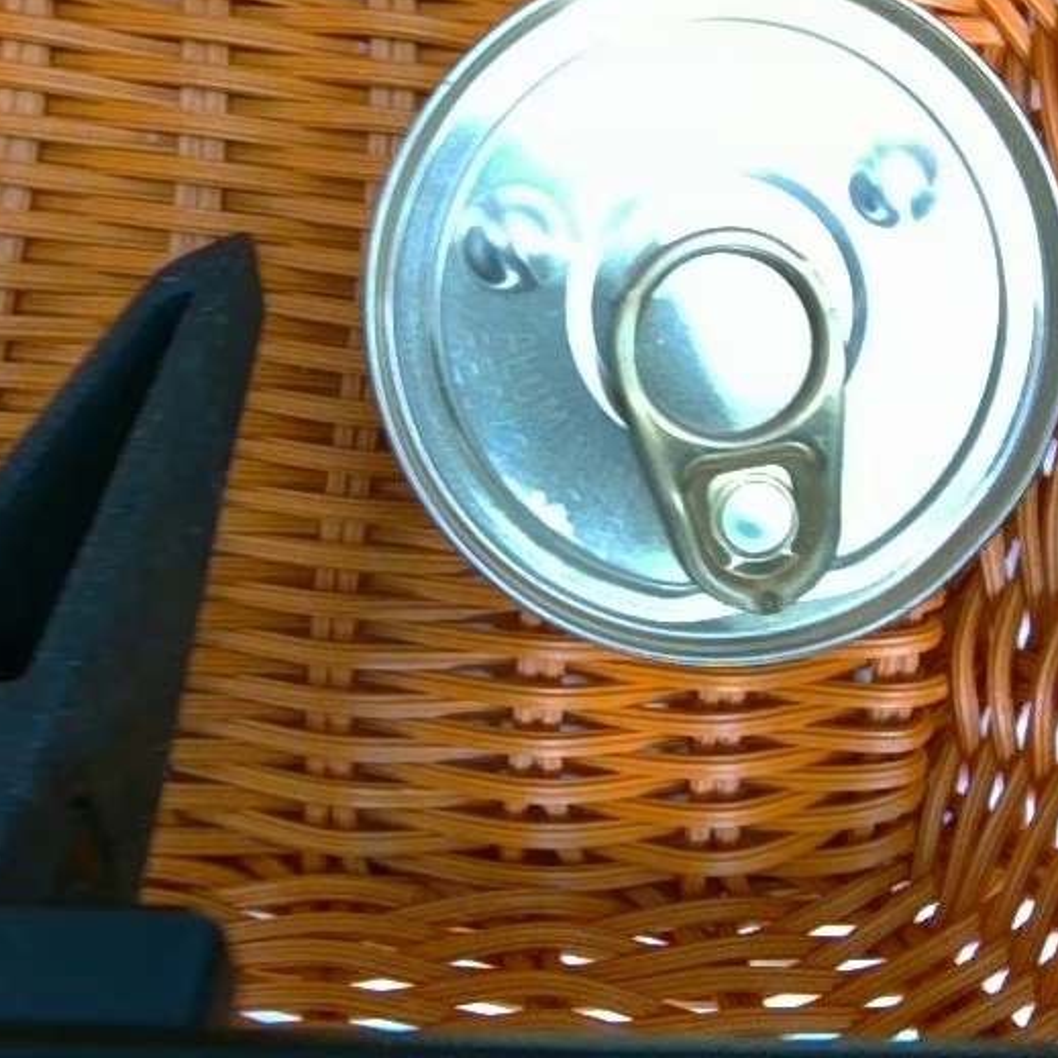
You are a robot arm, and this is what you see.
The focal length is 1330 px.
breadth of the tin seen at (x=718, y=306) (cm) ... 6.5
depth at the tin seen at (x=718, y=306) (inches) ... 4.8
